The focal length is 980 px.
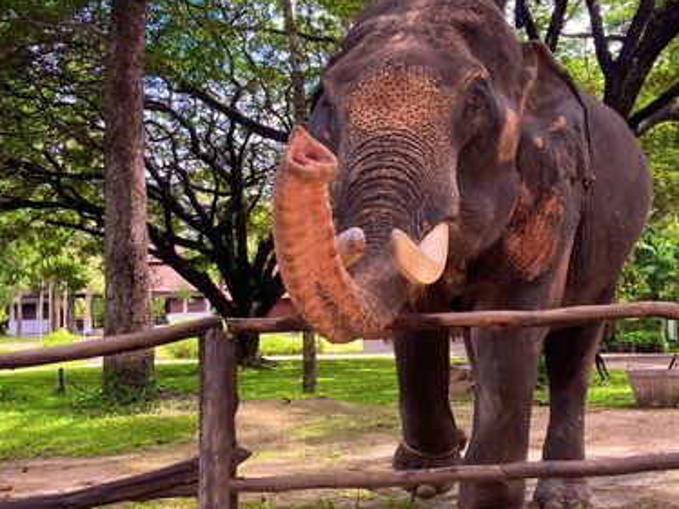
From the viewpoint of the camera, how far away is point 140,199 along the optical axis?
11731 millimetres

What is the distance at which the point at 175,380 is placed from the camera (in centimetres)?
1863

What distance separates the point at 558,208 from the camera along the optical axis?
16.1ft

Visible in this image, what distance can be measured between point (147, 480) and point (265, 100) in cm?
1682

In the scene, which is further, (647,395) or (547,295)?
(647,395)

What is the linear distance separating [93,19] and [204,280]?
24.0 ft

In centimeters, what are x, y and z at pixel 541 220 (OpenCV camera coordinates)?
(102, -17, 488)

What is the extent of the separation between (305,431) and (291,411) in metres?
1.21

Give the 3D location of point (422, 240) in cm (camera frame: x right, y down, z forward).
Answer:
(32, -5, 380)

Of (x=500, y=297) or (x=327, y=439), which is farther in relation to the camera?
(x=327, y=439)

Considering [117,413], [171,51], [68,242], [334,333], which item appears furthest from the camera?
[68,242]

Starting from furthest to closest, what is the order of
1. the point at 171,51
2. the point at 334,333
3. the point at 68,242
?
1. the point at 68,242
2. the point at 171,51
3. the point at 334,333

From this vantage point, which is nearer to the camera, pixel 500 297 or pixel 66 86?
pixel 500 297

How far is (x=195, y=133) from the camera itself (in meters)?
20.7

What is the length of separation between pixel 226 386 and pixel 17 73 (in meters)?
15.3

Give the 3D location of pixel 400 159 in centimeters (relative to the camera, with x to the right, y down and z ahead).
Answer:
(24, -38, 390)

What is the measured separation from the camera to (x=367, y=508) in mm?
5930

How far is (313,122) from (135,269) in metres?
7.38

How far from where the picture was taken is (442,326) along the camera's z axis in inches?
148

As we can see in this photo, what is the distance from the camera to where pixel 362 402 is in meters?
12.8

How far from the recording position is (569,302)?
5956mm

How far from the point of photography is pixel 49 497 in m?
3.85

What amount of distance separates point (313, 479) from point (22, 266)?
30.7m
